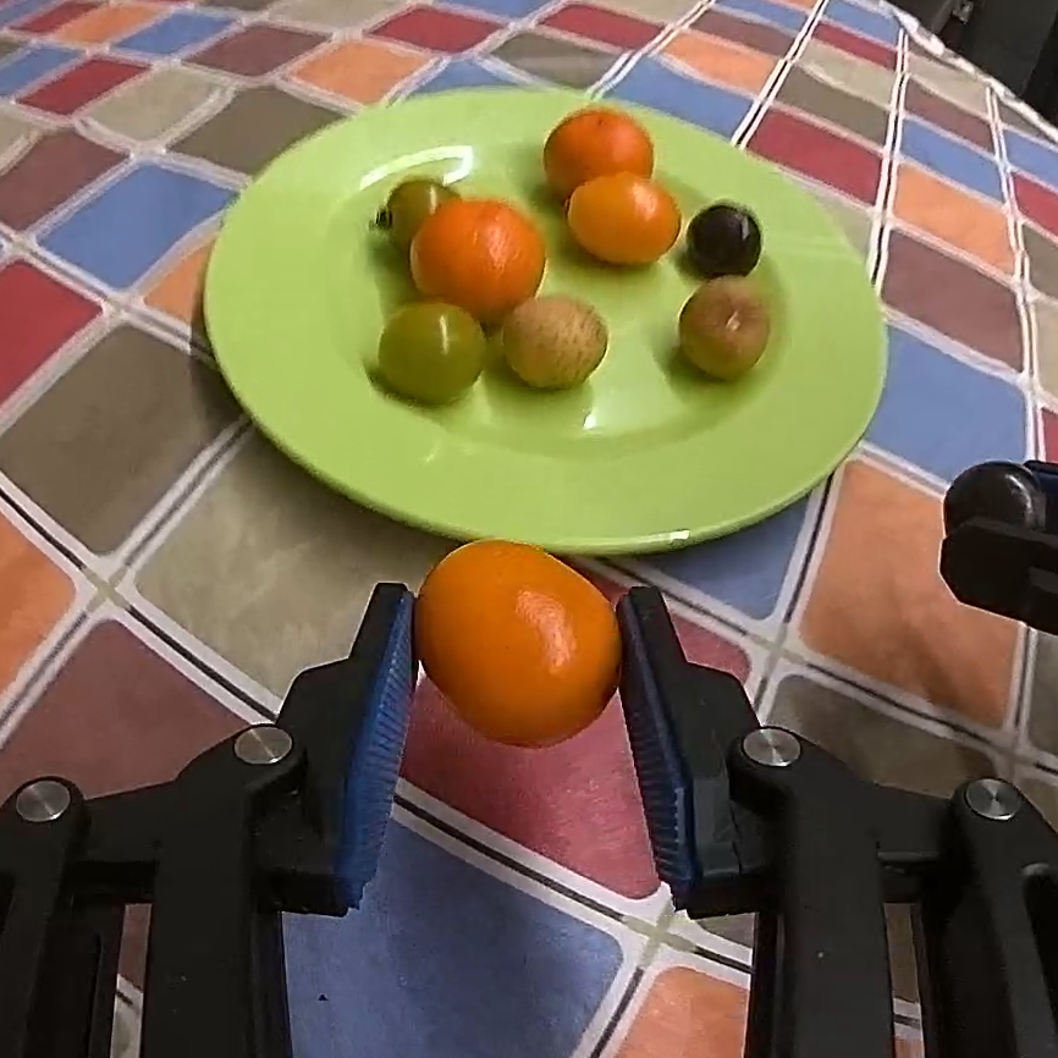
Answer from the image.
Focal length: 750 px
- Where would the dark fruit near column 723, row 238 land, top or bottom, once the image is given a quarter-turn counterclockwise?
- Top.
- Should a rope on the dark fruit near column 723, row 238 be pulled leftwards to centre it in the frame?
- Yes.
